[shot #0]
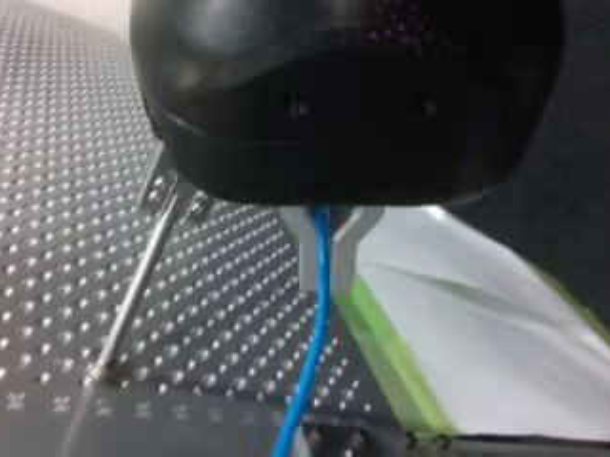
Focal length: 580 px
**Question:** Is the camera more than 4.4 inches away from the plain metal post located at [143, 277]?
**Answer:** Yes.

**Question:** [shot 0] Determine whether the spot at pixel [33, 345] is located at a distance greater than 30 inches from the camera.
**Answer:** No.

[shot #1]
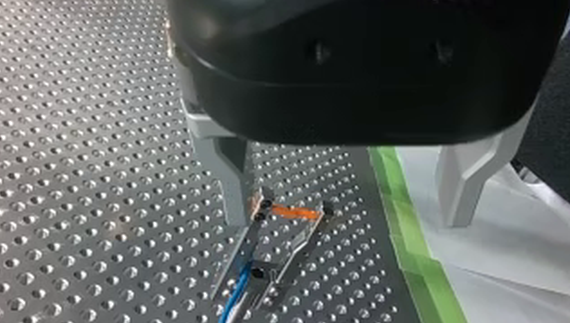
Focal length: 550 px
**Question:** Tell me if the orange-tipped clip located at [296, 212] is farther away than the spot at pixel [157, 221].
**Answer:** No.

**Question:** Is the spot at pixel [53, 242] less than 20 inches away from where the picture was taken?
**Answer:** Yes.

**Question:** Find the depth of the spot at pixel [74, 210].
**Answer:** 15.7 inches, roughly.

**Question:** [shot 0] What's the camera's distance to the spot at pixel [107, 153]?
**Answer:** Its depth is about 19.8 inches.

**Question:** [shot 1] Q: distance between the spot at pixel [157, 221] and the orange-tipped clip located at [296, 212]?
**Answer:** roughly 8.9 inches

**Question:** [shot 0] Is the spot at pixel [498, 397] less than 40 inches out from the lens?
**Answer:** Yes.

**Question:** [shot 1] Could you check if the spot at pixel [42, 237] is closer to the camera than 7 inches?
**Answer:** No.

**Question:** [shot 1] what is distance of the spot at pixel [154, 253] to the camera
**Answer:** The camera is 15.5 inches from the spot at pixel [154, 253].

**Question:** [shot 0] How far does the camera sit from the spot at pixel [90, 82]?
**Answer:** I'd estimate 24.3 inches.

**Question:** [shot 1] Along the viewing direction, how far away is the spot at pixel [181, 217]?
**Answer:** Depth: 17.1 inches.

